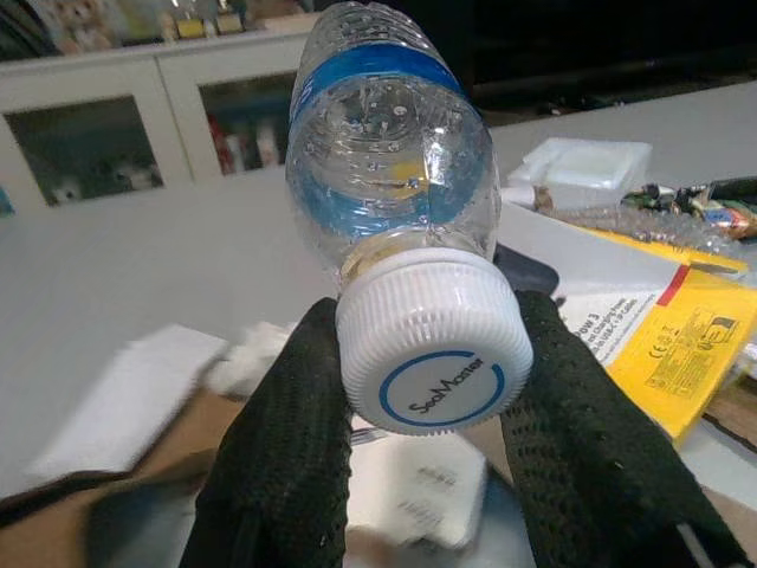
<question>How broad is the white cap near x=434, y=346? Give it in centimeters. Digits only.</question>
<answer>2.7</answer>
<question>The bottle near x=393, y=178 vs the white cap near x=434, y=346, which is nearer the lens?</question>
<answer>white cap</answer>
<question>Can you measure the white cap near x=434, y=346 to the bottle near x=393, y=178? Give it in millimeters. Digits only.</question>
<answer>47</answer>
